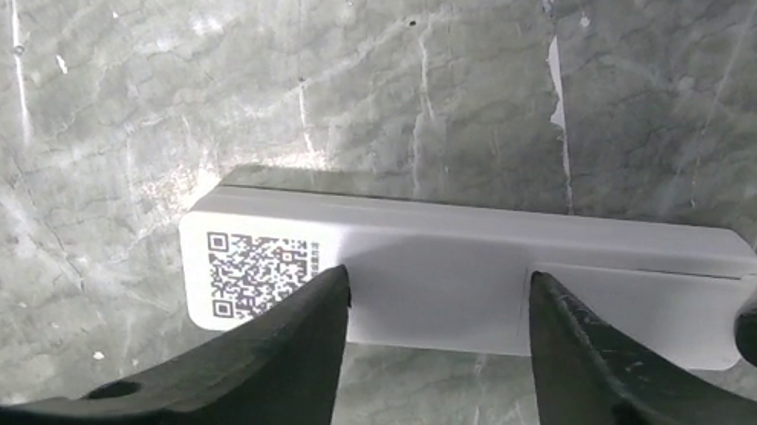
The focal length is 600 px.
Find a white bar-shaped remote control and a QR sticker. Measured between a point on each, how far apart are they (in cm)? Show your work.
White bar-shaped remote control: at (633, 294), depth ≈ 15.3 cm
QR sticker: at (259, 274), depth ≈ 15.1 cm
Difference in the image plane ≈ 9.5 cm
Depth difference = 15.3 - 15.1 = 0.2 cm
Straight-line distance = sqrt(difference in the image plane^2 + depth difference^2) = sqrt(9.5^2 + 0.2^2) = 9.5 cm
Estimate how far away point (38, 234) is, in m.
0.17
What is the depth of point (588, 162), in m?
0.16
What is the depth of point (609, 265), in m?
0.15
